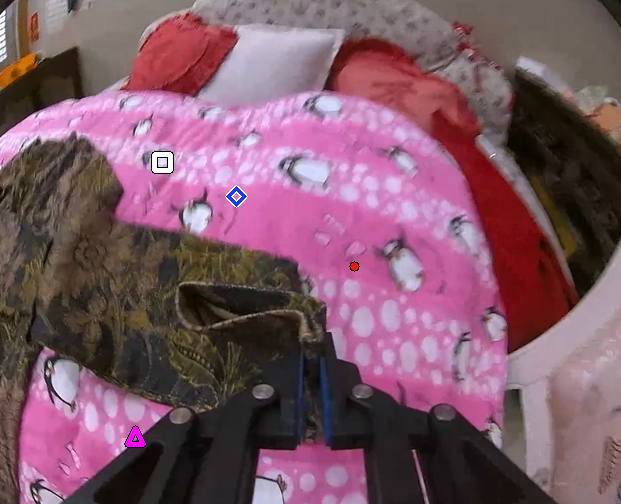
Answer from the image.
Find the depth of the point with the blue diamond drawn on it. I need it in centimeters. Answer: 25.0 centimeters.
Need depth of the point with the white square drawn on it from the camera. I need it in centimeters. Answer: 27.6 centimeters.
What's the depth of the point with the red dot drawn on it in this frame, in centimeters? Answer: 21.4 centimeters.
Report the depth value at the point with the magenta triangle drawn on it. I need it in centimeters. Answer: 13.5 centimeters.
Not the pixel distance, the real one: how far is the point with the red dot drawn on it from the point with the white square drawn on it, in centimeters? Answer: 25.7 centimeters.
